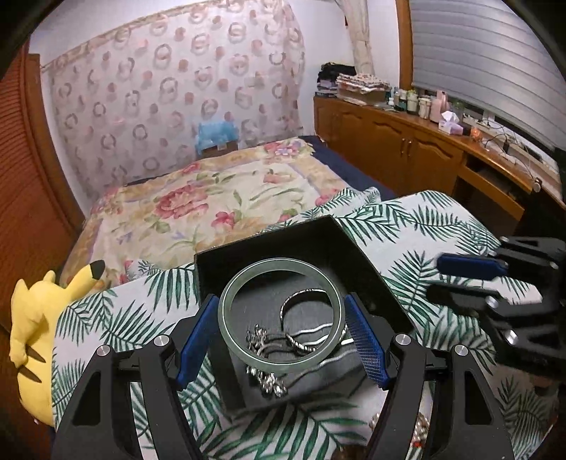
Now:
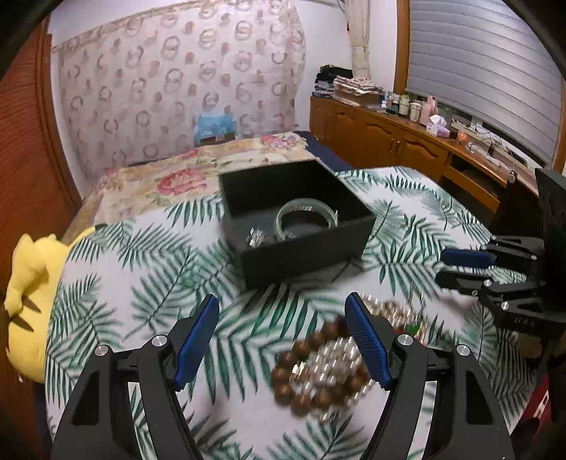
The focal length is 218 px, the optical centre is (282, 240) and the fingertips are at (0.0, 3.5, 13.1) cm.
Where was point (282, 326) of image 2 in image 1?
[288, 452]
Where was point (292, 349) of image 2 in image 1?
out of view
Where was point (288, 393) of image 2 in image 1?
out of view
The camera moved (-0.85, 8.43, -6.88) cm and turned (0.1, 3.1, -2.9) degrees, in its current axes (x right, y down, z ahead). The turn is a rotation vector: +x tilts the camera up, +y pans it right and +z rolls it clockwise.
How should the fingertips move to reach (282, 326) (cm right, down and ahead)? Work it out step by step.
In image 1: (288, 452)
Lens distortion: too large to triangulate
Depth by eye ≈ 17.1 cm
Right of the camera ≈ -0.1 cm
Down from the camera ≈ 7.1 cm
Offset = (right, down, depth) - fingertips = (-0.1, 7.1, 17.1) - (0.0, 3.5, 13.1) = (-0.1, 3.6, 4.0) cm
Would closing now pinch that exact spot? no
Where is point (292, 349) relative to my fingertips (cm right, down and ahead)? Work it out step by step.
In image 1: out of view, so can't triangulate
Depth by eye ≈ 15.0 cm
Right of the camera ≈ 0.7 cm
Down from the camera ≈ 8.1 cm
Offset = (right, down, depth) - fingertips = (0.7, 8.1, 15.0) - (0.0, 3.5, 13.1) = (0.7, 4.6, 1.9) cm
Would closing now pinch that exact spot? no
